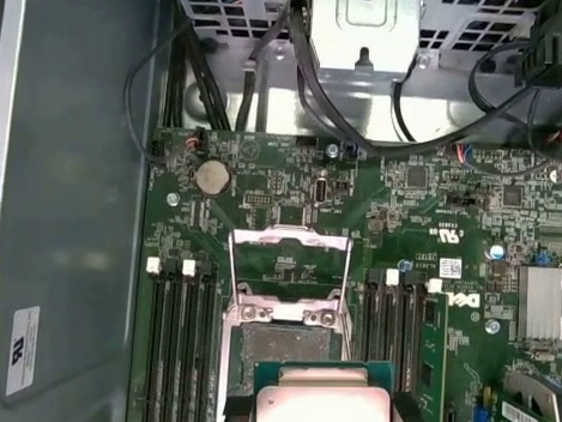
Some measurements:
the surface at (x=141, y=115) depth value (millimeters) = 282
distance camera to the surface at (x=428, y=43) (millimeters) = 293
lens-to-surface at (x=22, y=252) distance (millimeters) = 171
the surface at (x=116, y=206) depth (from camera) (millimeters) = 255
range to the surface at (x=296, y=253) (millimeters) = 283
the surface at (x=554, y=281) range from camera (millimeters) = 265
